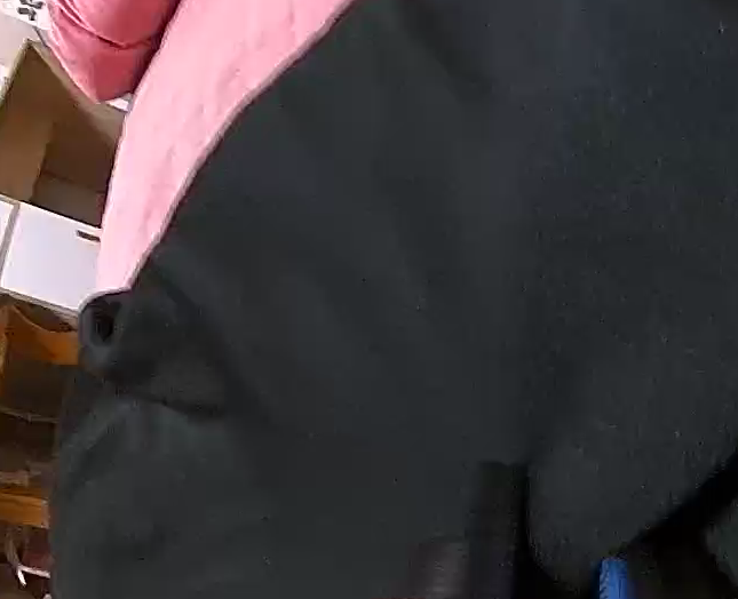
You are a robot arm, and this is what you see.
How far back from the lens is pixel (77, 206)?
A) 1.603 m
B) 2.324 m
B)
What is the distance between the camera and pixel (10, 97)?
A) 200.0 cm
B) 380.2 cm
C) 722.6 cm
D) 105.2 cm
A)
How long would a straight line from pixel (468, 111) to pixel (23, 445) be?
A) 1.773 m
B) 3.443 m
A)
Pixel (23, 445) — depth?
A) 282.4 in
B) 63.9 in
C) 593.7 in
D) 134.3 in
B)
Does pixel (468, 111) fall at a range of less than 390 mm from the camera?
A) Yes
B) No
A)
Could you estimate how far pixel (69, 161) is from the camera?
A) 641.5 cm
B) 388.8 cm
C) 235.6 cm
C)
